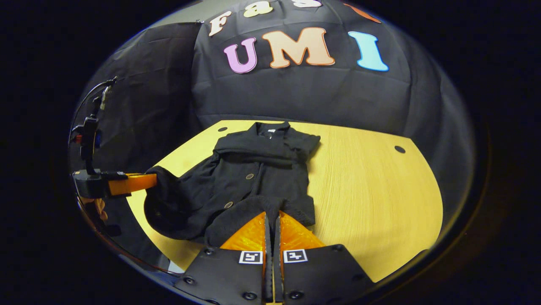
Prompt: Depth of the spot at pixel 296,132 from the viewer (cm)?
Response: 47.8 centimetres

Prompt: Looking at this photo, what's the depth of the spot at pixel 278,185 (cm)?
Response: 30.7 centimetres

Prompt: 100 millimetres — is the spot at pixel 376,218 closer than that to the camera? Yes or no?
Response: no

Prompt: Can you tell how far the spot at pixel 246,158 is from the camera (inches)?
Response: 14.5 inches

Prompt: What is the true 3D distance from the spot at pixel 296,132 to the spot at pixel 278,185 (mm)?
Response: 263 millimetres

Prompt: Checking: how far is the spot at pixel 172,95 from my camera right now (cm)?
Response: 72.6 centimetres

